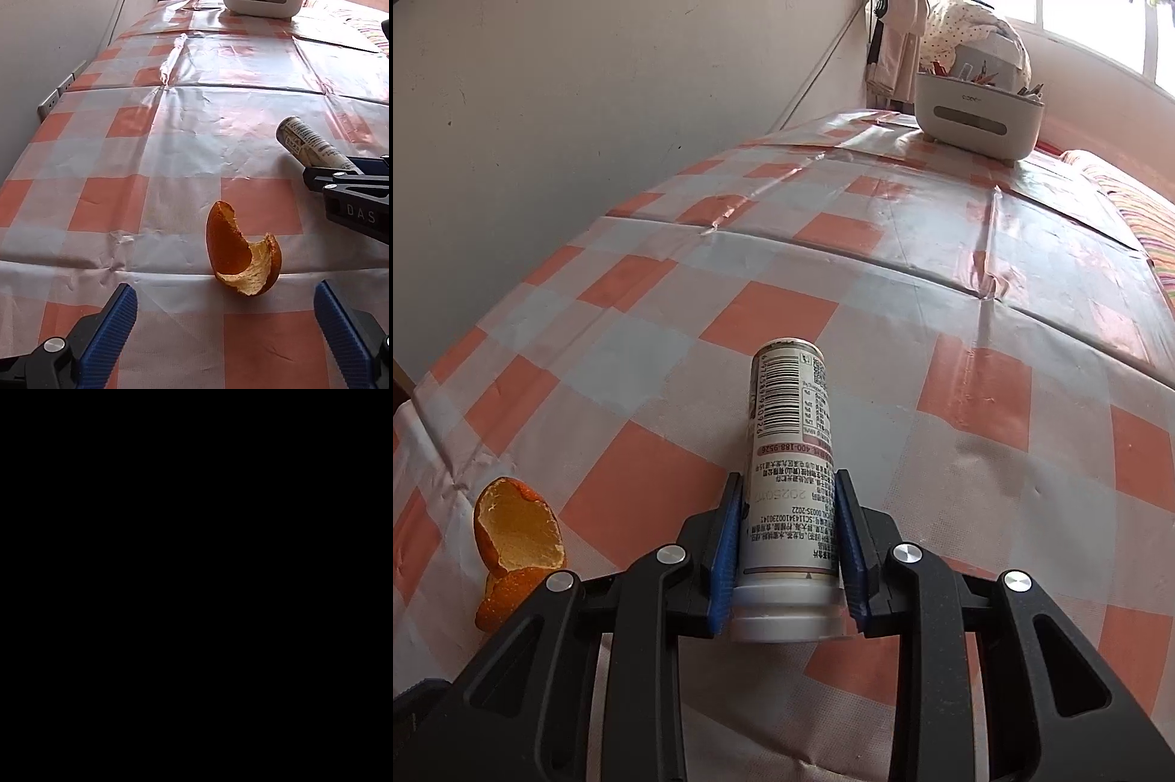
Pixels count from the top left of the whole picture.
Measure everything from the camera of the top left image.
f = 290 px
nearer to lens (the orange peel at <242, 254> / the point at <158, 178>) ... the orange peel at <242, 254>
nearer to lens (the checked tablecloth at <130, 151> / the bottle at <310, 144>) ... the bottle
nearer to lens (the point at <337, 7> / the point at <340, 129>) ... the point at <340, 129>
